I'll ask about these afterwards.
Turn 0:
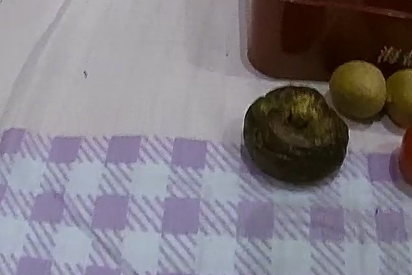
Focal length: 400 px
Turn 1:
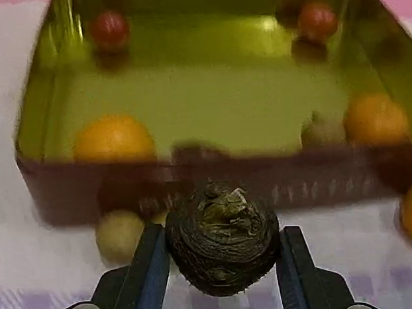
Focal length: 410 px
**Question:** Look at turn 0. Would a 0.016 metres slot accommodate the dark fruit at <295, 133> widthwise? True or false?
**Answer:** False.

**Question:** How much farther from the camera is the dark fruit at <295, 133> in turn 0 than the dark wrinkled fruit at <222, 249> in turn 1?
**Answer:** 0.027 metres.

